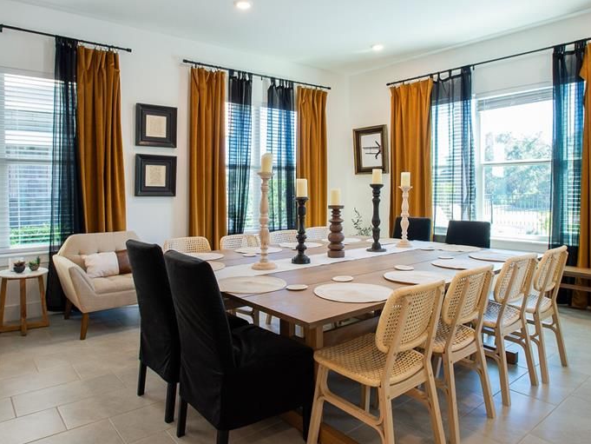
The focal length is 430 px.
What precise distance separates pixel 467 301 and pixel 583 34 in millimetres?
3510

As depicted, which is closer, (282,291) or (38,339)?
(282,291)

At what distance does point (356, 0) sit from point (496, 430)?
3.34m

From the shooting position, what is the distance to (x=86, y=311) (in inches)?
132

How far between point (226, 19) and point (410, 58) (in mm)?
2533

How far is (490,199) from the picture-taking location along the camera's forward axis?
496 centimetres

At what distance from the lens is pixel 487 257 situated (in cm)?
309

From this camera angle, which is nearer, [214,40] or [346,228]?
[214,40]

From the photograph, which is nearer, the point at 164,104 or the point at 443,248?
the point at 443,248

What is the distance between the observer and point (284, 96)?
5.48 metres

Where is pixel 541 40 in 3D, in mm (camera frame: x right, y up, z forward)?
(2496, 1852, 4345)

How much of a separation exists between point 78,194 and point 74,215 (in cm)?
20

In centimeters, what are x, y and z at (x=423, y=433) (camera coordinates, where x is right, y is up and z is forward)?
(61, -100, 215)

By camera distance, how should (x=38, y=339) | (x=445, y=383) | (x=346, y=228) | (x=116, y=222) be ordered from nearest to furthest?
(x=445, y=383) < (x=38, y=339) < (x=116, y=222) < (x=346, y=228)

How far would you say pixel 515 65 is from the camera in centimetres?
458

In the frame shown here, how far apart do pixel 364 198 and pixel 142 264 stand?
4410mm

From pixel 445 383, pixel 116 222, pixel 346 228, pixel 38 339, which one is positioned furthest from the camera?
pixel 346 228

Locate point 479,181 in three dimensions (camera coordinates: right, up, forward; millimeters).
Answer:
(2126, 482, 5024)

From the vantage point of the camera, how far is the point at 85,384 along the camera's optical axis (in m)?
2.64

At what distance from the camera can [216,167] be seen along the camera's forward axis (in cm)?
485

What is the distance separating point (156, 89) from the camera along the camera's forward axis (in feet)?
14.8

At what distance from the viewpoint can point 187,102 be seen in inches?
185

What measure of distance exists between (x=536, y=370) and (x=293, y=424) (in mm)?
1685
